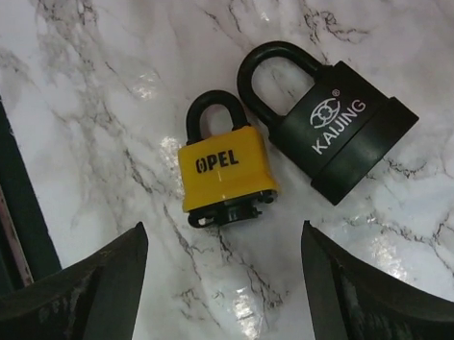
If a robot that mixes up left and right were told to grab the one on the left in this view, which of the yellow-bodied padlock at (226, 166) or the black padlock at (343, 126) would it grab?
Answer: The black padlock.
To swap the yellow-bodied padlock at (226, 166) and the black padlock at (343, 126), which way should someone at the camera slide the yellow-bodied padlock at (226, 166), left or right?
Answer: Right.
